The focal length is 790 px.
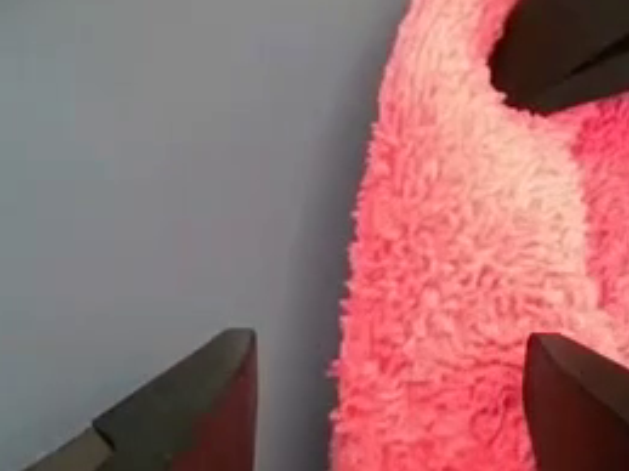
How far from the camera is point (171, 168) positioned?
0.151 m

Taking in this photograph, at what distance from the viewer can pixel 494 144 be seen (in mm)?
166

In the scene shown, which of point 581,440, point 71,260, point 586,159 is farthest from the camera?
point 586,159

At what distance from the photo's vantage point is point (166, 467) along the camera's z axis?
6.6 centimetres

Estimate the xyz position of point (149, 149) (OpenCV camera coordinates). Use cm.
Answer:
(-3.2, -1.7, 15.1)

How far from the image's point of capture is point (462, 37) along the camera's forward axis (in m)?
0.177

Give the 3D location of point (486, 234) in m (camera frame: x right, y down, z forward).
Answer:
(0.034, 0.000, 0.155)

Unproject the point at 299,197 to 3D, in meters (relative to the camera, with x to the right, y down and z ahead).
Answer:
(-0.003, -0.008, 0.161)

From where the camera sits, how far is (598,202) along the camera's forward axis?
7.09 inches

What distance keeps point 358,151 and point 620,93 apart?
6.8 centimetres

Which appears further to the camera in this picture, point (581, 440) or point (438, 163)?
point (438, 163)

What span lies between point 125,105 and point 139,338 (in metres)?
0.047

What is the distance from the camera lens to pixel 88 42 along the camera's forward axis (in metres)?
0.154

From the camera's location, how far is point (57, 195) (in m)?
0.138

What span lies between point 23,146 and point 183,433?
84 mm

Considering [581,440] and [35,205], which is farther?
[35,205]

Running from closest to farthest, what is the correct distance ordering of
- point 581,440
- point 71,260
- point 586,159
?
point 581,440
point 71,260
point 586,159

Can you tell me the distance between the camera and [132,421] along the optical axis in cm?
7.5

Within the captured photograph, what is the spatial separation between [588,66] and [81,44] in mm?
107

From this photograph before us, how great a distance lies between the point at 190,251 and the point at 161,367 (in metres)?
0.023

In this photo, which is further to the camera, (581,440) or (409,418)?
(409,418)

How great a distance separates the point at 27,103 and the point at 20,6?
2.2cm

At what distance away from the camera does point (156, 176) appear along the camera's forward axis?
149 millimetres
